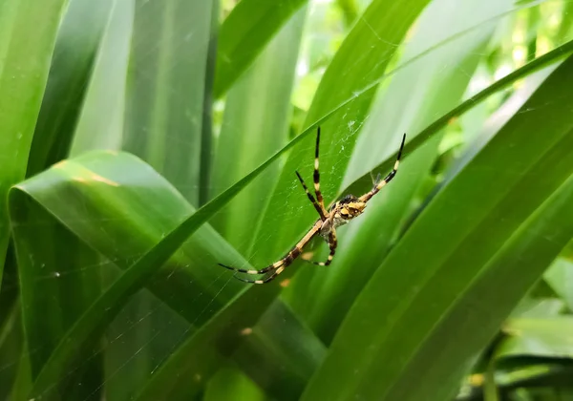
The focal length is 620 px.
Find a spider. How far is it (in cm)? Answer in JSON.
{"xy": [323, 222], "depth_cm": 15.2}
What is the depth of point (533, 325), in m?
0.137
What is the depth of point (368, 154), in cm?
14.0
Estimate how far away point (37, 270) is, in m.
0.111
